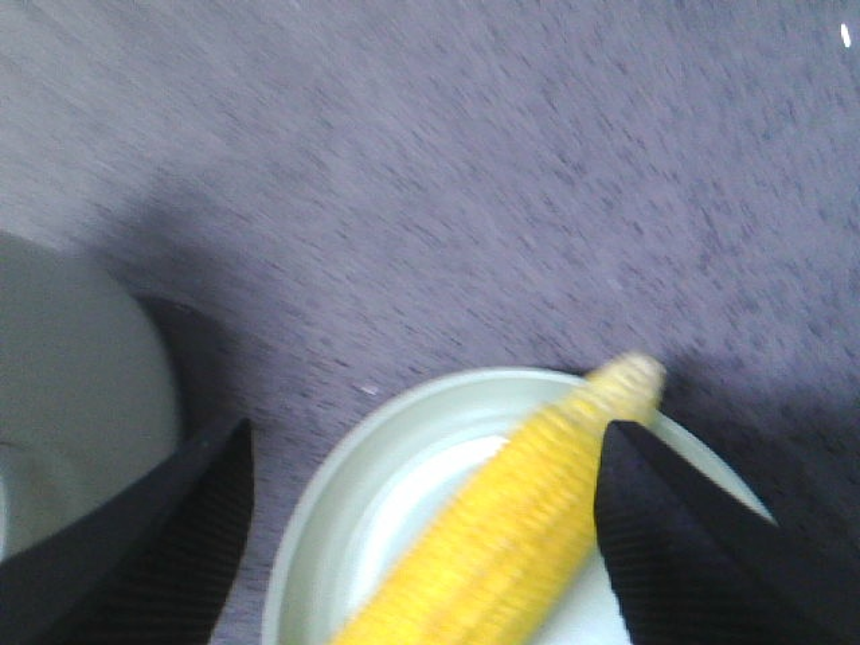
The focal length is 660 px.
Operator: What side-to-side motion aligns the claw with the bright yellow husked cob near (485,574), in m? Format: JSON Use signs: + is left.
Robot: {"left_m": -0.019}
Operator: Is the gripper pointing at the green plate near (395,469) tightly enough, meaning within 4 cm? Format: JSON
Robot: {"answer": false}
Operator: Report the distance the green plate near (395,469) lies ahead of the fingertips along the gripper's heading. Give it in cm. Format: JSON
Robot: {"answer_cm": 13.0}
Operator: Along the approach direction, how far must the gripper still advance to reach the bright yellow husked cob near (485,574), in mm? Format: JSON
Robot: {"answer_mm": 58}
